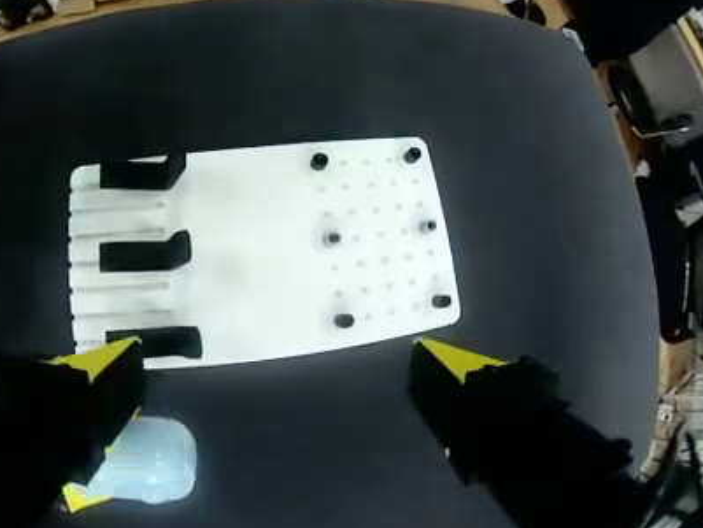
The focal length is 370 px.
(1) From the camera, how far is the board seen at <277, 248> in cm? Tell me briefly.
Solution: About 26.2 centimetres from the camera.
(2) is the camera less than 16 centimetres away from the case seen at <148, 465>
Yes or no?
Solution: Yes.
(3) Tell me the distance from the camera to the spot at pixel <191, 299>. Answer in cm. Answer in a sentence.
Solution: I'd say 24.1 centimetres.
